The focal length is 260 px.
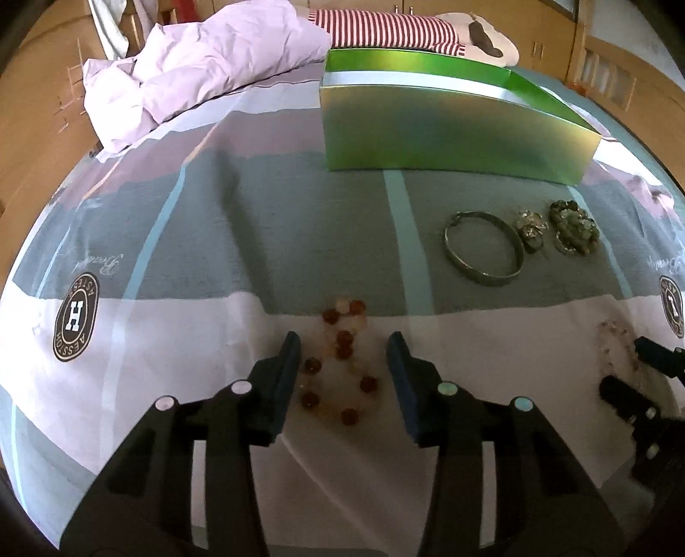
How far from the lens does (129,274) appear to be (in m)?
0.150

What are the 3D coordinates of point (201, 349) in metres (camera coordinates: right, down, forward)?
(-0.075, 0.041, 0.120)

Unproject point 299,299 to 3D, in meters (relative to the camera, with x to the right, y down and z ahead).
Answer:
(-0.023, 0.014, 0.137)

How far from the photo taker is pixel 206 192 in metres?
0.191

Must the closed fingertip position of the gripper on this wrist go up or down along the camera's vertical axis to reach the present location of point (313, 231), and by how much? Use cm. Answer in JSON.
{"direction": "up", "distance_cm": 6.0}

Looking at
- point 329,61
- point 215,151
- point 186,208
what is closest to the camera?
point 186,208

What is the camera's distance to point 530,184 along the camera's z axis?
0.190 m

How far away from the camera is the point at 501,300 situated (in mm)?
131

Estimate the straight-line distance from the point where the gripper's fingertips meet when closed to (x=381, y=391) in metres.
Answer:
0.034

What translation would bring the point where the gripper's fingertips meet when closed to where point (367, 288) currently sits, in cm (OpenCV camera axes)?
(1.3, -2.6, 0.9)

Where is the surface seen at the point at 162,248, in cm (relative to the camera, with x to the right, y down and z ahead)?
(-13.4, -1.8, 16.3)

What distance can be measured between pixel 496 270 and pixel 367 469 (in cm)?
13.1

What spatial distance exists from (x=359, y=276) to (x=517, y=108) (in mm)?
175

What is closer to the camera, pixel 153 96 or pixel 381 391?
pixel 381 391

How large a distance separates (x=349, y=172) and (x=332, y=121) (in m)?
0.047

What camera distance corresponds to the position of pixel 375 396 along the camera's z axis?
0.352ft

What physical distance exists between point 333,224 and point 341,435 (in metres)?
0.122

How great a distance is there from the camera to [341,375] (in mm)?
113

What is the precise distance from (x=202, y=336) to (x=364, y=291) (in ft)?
0.300

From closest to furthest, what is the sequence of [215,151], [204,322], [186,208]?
[204,322] → [186,208] → [215,151]

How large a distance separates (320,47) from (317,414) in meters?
0.641

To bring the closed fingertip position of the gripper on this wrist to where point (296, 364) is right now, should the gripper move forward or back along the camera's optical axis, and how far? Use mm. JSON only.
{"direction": "back", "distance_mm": 25}

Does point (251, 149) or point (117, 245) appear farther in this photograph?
point (251, 149)

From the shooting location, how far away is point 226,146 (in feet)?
0.764

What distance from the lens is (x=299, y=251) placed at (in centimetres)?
15.5

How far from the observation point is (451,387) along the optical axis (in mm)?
74
